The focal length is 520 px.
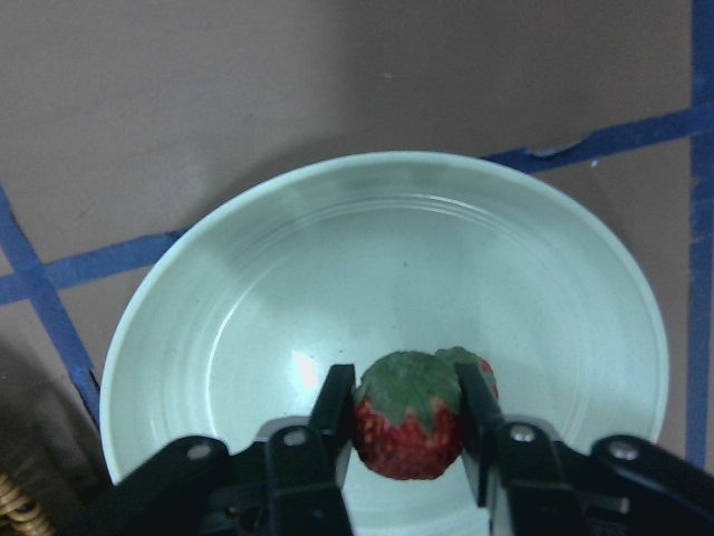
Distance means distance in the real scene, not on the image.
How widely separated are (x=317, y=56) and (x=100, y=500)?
12.9 centimetres

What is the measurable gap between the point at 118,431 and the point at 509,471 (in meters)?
0.135

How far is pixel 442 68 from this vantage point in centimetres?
16.4

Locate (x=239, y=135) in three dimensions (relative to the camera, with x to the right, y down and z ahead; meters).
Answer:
(-0.040, -0.041, 0.165)

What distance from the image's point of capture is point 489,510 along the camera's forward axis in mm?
112

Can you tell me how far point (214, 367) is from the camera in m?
0.186

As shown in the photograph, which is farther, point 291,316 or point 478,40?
point 291,316

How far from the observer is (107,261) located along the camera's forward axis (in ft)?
0.578

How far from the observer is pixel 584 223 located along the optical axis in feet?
0.536

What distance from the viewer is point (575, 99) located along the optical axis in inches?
6.78

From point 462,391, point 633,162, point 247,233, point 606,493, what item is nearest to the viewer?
point 606,493

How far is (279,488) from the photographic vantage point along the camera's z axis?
0.094 metres

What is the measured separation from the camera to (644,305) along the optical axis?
0.573 ft

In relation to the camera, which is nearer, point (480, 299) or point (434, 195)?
point (434, 195)

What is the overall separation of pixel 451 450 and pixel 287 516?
0.058 meters

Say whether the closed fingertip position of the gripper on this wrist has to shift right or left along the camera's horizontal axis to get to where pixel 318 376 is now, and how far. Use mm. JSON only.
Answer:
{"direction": "left", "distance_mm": 29}

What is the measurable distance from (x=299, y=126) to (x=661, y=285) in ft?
0.491

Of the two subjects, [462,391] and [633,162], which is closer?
[462,391]

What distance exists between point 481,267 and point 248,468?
10.4 cm

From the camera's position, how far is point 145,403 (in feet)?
0.581

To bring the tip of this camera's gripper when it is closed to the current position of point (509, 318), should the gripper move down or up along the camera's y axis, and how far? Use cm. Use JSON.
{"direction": "up", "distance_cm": 1.9}

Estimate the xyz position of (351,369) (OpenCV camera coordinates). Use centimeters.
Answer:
(-0.4, 3.0, 15.2)

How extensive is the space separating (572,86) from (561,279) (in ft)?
0.211

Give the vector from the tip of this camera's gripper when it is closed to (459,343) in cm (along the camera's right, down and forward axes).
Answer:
(2.3, -1.0, 3.6)

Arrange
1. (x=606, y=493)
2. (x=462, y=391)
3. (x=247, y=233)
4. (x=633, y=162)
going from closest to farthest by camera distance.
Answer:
(x=606, y=493), (x=462, y=391), (x=247, y=233), (x=633, y=162)

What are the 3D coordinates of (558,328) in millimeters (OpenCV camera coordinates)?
(71, 23, 192)

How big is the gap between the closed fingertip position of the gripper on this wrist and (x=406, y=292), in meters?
0.039
